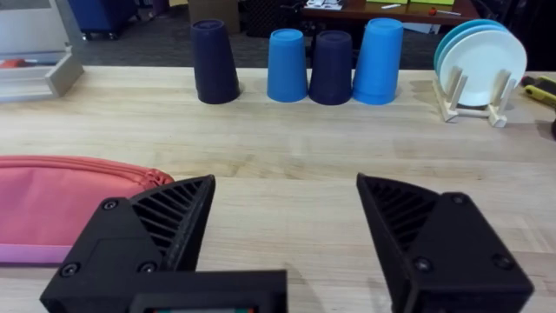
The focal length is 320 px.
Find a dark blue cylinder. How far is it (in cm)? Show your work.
Position in the image: (217, 83)
Endpoints: (204, 20), (221, 103)
Apparent span = sqrt((221 - 204)^2 + (103 - 20)^2) = 85 px
Actual span: about 13.1 cm
Distance from the camera = focal length * actual span / apparent span = 320 * 13.1 / 85 = 49.3 cm
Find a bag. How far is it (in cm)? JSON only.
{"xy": [55, 187], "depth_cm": 29.3}
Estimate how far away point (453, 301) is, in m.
0.10
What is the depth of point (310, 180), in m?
0.40
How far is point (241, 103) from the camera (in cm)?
54.1
